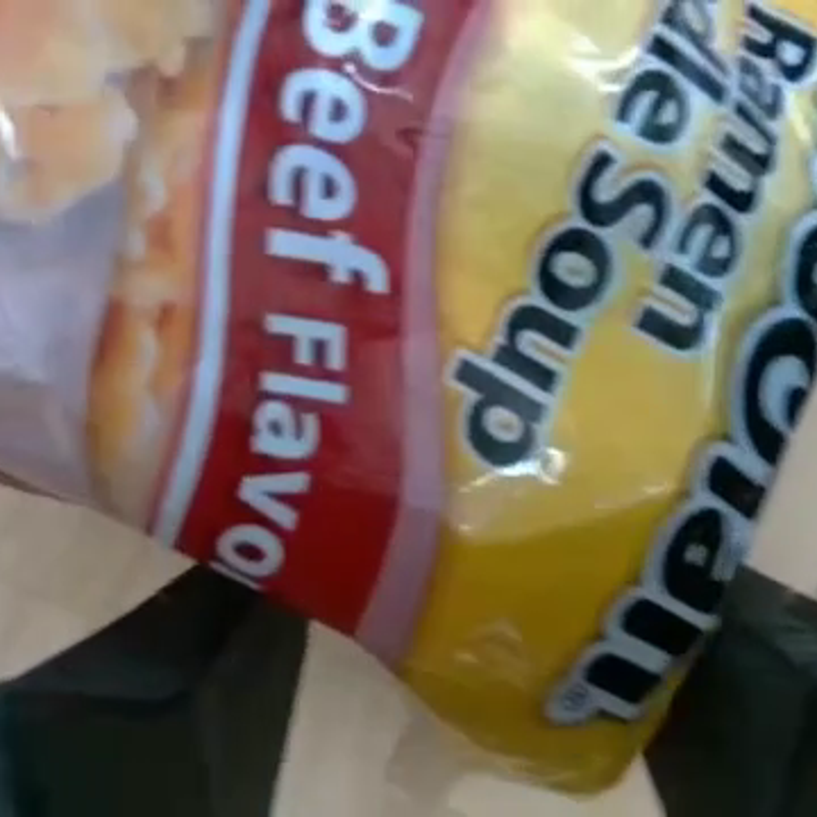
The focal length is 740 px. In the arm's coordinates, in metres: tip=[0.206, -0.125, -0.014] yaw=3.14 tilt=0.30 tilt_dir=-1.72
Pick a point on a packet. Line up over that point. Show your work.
Packet: at (348, 282)
Where the gripper would land: (450, 543)
Gap right in the image ≈ -0.014 m
Gap up in the image ≈ 0.032 m
Image right, in the arm's axes = (cos(yaw), sin(yaw)) = (cos(3.14), sin(3.14)) = (-1.000, 0.002)
Image up, in the arm's axes = (-sin(yaw), cos(yaw)) = (-0.002, -1.000)
Move = gap right × image right + gap up × image up = -0.014 × (-1.000, 0.002) + 0.032 × (-0.002, -1.000) = (0.014, -0.032) m
New position = tip + move = (0.206, -0.125) + (0.014, -0.032) = (0.220, -0.157) m
Length of the move = √(0.014² + (-0.032)²) = 0.035 m
Lined up already (within 0.02 m)? 0.035 ≥ 0.02, so no
